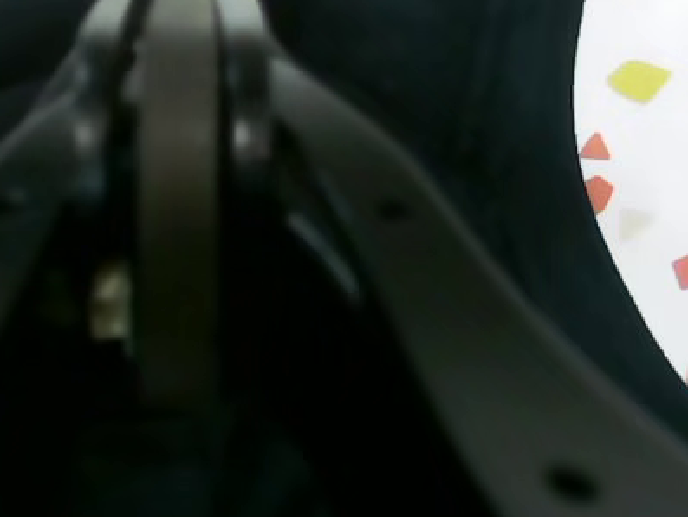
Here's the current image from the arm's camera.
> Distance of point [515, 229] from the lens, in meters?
about 0.218 meters
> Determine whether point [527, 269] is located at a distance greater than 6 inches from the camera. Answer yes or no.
yes
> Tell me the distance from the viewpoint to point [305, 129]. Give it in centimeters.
about 9.7 centimeters
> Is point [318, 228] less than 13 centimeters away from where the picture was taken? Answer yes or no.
yes
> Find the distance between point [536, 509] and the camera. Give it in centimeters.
about 6.1 centimeters
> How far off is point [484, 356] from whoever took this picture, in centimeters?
about 7.2 centimeters
